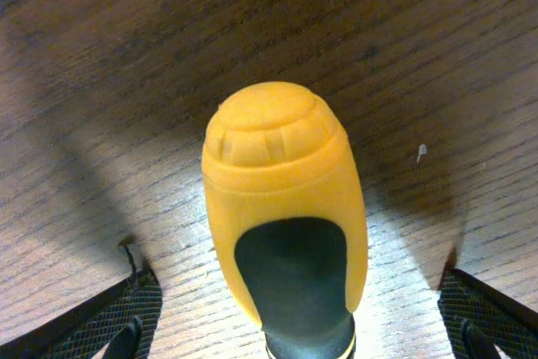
the fat yellow-and-black handle at 284,195 separation from fingertips: 0.054 metres
